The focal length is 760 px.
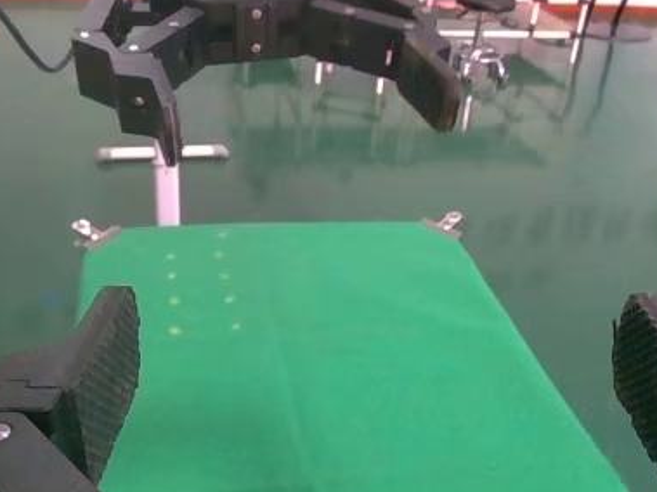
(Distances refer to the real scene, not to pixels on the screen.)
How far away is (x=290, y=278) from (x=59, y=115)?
2.142 metres

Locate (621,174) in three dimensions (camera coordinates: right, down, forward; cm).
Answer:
(110.3, -27.1, 284.7)

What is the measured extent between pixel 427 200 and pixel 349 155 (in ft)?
1.477

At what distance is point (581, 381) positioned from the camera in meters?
1.892

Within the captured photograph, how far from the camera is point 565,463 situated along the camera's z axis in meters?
0.758

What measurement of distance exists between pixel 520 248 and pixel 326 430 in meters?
1.743

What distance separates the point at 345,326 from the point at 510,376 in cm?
21.2

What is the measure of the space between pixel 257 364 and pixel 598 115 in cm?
281.7

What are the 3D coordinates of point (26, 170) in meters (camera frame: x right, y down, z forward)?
(-0.989, -0.246, 2.489)

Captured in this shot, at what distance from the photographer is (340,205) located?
2653 millimetres

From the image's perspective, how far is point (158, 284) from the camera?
3.410ft

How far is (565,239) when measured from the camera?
8.066 feet

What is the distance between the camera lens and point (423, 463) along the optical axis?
30.02 inches

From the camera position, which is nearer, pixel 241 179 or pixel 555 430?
pixel 555 430

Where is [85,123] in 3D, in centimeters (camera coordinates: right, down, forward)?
(-90.0, -45.2, 282.0)

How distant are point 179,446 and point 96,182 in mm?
1774

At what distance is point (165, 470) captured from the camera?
2.498 feet

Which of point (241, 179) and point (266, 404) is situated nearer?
point (266, 404)

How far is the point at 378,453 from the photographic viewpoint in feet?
2.545

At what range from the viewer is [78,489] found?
89 mm
